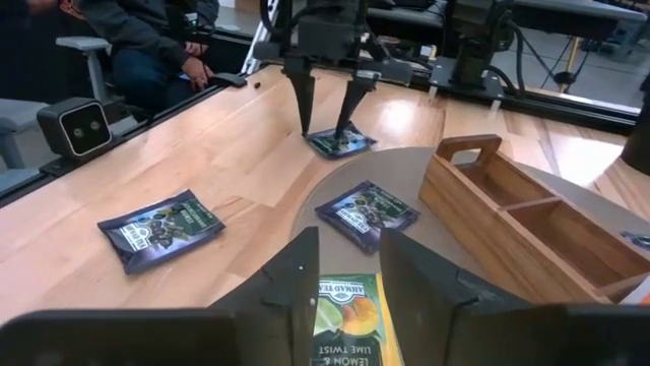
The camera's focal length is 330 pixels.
Do you think the spot at (93, 47) or the yellow-green packet at (345, 311) is closer to the camera? Answer: yellow-green packet at (345, 311)
What's the distance to the spot at (339, 18) from the camera position, in cm? A rough figure will do. Just the number. Answer: 31
Please give distance of the yellow-green packet at (345, 311) from the spot at (93, 47). Report lengths in cm. A rough figure will do. Just the number. Answer: 137
